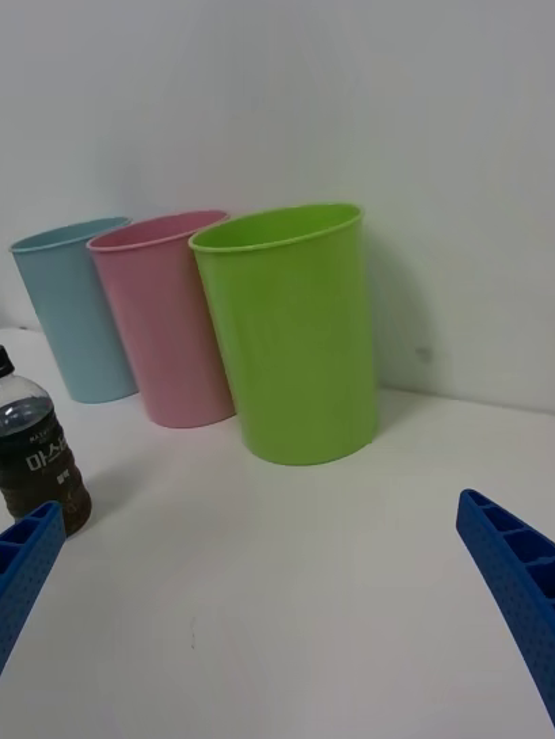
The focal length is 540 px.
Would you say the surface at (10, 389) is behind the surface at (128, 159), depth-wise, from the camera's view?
No
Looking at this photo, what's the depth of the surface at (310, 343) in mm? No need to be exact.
471
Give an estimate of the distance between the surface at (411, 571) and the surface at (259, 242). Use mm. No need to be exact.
357
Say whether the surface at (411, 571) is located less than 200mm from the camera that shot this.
No
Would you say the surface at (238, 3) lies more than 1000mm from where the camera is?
No
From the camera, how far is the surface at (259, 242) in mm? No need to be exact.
573
